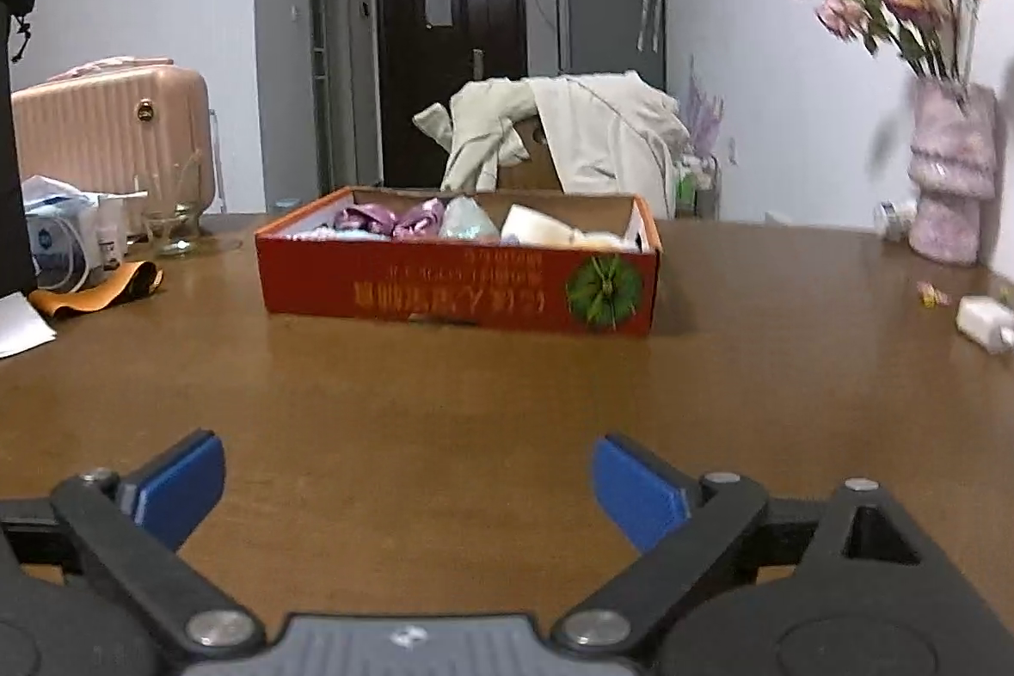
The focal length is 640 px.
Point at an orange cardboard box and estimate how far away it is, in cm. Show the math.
Location: (407, 279)
Opposite edges: (255, 244), (658, 267)
Size in the image = sqrt((658 - 255)**2 + (267 - 244)**2) = 404 px
Real size ~ 32.2 cm
Depth = focal length * real size / size in the image = 640 * 32.2 / 404 = 51.0 cm
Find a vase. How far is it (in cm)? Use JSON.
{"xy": [951, 156], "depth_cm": 57.6}
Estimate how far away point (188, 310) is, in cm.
56.4
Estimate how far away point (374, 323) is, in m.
0.514
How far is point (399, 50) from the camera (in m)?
4.827
